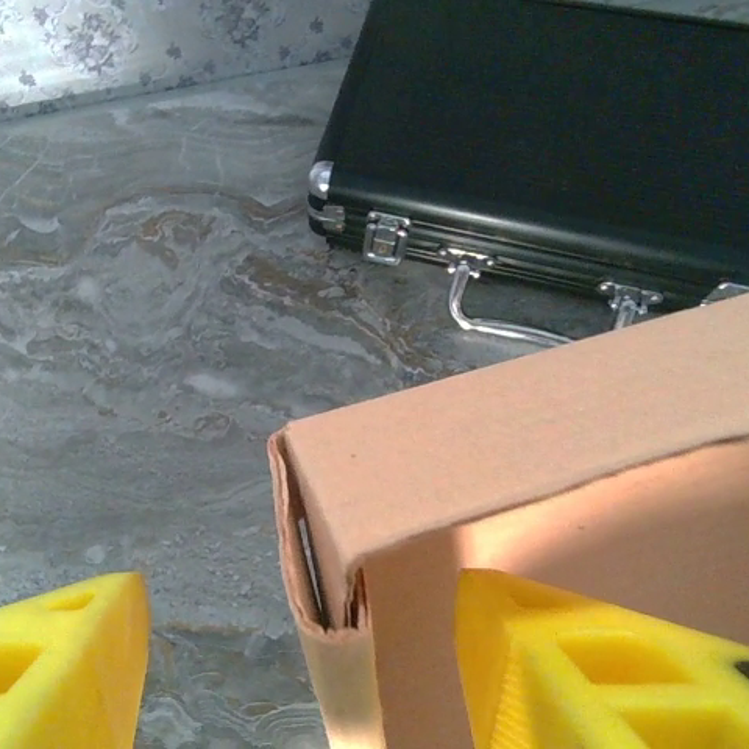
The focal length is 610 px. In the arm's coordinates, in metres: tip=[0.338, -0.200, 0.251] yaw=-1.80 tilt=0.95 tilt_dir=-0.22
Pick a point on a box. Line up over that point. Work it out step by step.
Box: at (606, 467)
Spot straight below the gripper: (305, 676)
Error right in the image ≈ 0.047 m
Error up in the image ≈ 0.018 m
Image right, in the arm's axes = (cos(yaw), sin(yaw)) = (cos(-1.80), sin(-1.80)) = (-0.227, -0.974)
Image up, in the arm's axes = (-sin(yaw), cos(yaw)) = (0.974, -0.227)
Move = error right × image right + error up × image up = 0.047 × (-0.227, -0.974) + 0.018 × (0.974, -0.227) = (0.007, -0.050) m
Target = tip + move = (0.338, -0.200) + (0.007, -0.050) = (0.345, -0.250) m
Length of the move = √(0.007² + (-0.050)²) = 0.050 m
Already lined up (within 0.02 m)? 0.050 ≥ 0.02, so no
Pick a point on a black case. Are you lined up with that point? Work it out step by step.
Black case: at (579, 147)
Spot straight below the gripper: (305, 676)
Error right in the image ≈ 0.163 m
Error up in the image ≈ 0.273 m
Image right, in the arm's axes = (cos(yaw), sin(yaw)) = (cos(-1.80), sin(-1.80)) = (-0.227, -0.974)
Image up, in the arm's axes = (-sin(yaw), cos(yaw)) = (0.974, -0.227)
Move = error right × image right + error up × image up = 0.163 × (-0.227, -0.974) + 0.273 × (0.974, -0.227) = (0.229, -0.221) m
Target = tip + move = (0.338, -0.200) + (0.229, -0.221) = (0.567, -0.421) m
Length of the move = √(0.229² + (-0.221)²) = 0.318 m
Lined up (within 0.02 m)? 0.318 ≥ 0.02, so no
